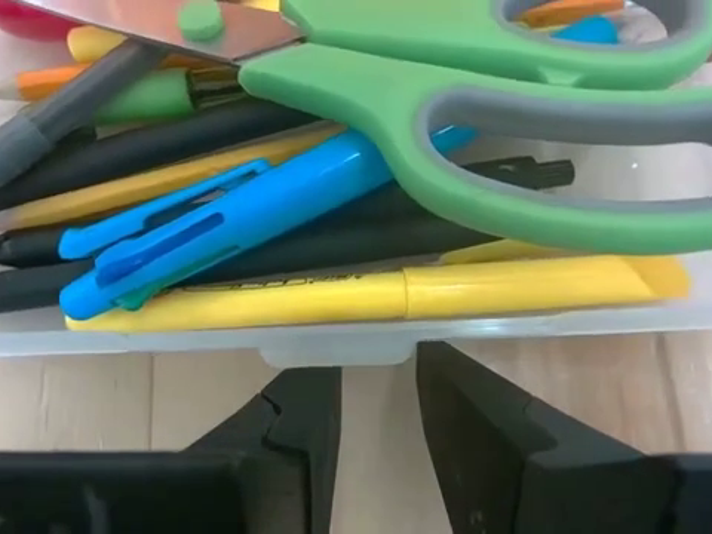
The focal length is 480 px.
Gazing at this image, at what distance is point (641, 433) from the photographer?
0.11m

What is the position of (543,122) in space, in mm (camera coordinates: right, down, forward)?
(34, -26, 90)

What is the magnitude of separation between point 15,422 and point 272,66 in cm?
10.2

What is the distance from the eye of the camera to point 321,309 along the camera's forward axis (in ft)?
0.33

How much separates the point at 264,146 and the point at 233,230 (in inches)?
1.14

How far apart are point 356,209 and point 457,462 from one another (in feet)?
0.18

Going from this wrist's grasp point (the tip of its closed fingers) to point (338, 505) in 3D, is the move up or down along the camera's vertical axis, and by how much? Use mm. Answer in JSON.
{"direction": "down", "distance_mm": 35}

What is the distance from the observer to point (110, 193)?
0.370ft

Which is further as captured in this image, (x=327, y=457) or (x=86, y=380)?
(x=86, y=380)

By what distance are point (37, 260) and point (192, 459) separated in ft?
0.32

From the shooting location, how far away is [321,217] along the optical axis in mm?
106

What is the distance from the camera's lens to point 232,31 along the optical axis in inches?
3.80

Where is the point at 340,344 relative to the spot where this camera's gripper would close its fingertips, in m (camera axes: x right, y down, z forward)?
(-0.009, -0.001, 0.004)

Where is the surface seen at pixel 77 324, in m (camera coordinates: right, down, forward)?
(-0.059, 0.012, 0.099)

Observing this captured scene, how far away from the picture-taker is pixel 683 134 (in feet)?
0.29

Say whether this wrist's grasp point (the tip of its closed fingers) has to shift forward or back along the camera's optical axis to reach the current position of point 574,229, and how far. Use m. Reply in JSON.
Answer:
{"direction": "back", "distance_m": 0.027}

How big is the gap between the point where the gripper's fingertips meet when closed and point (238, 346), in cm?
3.4

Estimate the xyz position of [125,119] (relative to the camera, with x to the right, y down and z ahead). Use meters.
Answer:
(-0.055, -0.035, 0.113)

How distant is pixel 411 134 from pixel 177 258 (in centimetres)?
5.0

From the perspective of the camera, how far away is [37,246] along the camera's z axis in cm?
10.7

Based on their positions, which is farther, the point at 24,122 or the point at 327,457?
the point at 24,122

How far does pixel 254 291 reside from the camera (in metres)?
0.10

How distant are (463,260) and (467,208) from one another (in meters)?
0.03

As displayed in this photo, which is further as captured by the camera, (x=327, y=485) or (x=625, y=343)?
(x=625, y=343)

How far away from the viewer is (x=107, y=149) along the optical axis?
11.2 cm
